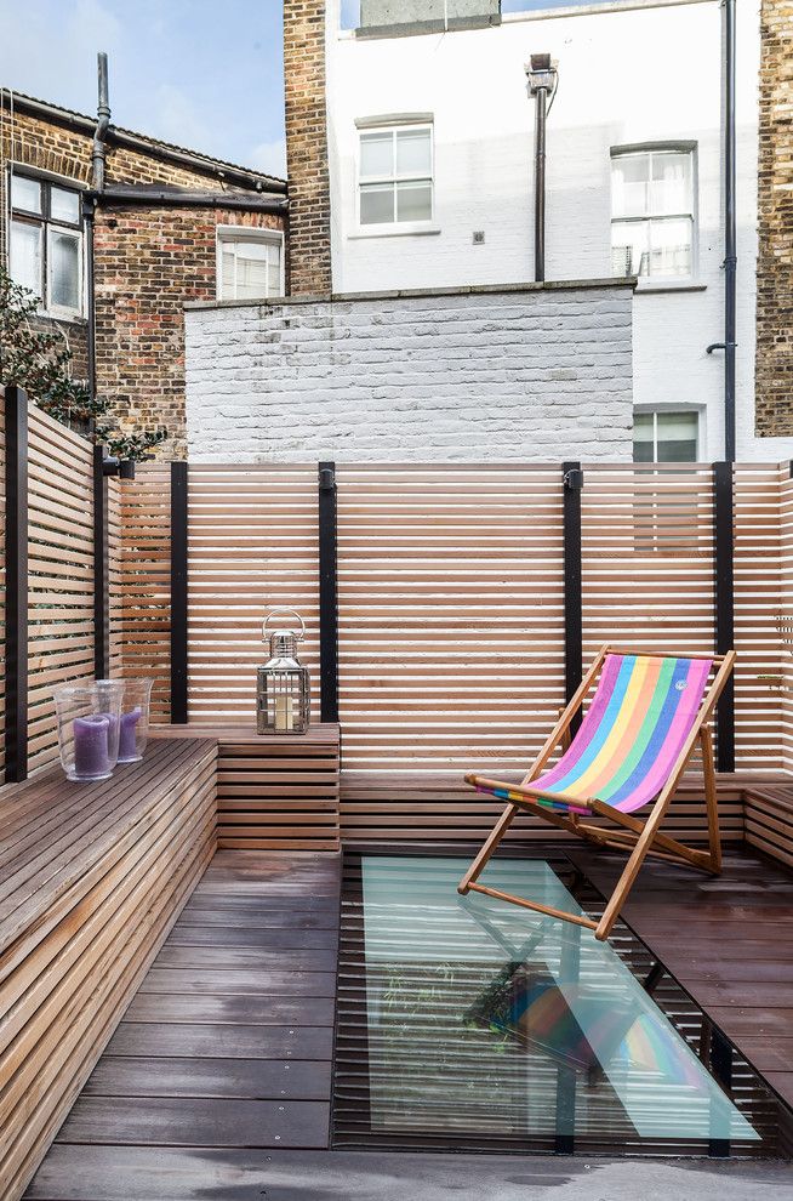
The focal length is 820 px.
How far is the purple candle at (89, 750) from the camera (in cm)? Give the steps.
Edge pixels: (91, 714), (92, 779)
Physical size ≈ 22.2 cm
Size in the image = sqrt((92 - 91)^2 + (779 - 714)^2) = 65 px
Distance = focal length * physical size / size in the image = 820 * 22.2 / 65 = 280.1 cm
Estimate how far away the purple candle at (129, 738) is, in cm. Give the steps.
Edge pixels: (130, 710), (129, 763)
Physical size ≈ 20.2 cm
Size in the image = sqrt((130 - 129)^2 + (763 - 710)^2) = 53 px
Distance = focal length * physical size / size in the image = 820 * 20.2 / 53 = 312.5 cm
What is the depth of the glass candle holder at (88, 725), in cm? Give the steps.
Edge pixels: (87, 681), (87, 782)
Physical size ≈ 34.5 cm
Size in the image = 782 - 681 = 101 px
Distance = focal length * physical size / size in the image = 820 * 34.5 / 101 = 280.1 cm
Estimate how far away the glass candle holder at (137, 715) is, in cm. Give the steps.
Edge pixels: (138, 677), (130, 764)
Physical size ≈ 33.4 cm
Size in the image = sqrt((138 - 130)^2 + (764 - 677)^2) = 87 px
Distance = focal length * physical size / size in the image = 820 * 33.4 / 87 = 314.8 cm
